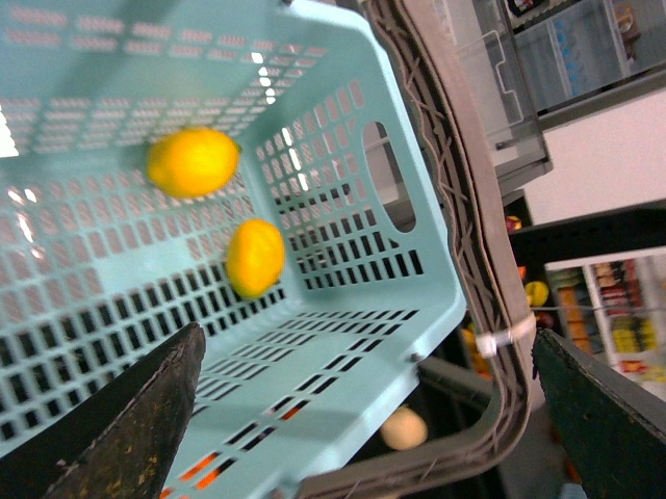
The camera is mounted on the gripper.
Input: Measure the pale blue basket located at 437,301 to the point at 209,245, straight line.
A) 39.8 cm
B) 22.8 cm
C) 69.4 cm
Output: B) 22.8 cm
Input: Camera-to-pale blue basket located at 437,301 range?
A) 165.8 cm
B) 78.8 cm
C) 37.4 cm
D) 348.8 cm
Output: C) 37.4 cm
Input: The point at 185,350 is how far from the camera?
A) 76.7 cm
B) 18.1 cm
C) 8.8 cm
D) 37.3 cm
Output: C) 8.8 cm
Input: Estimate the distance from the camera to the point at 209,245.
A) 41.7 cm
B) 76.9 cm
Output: A) 41.7 cm
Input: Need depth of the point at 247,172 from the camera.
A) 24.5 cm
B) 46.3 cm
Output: B) 46.3 cm
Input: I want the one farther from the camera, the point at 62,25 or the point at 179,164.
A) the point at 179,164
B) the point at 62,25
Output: A) the point at 179,164
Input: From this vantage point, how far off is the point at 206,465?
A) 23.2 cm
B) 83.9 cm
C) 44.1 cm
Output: A) 23.2 cm
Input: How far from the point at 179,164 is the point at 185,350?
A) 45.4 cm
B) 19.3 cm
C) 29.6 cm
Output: C) 29.6 cm
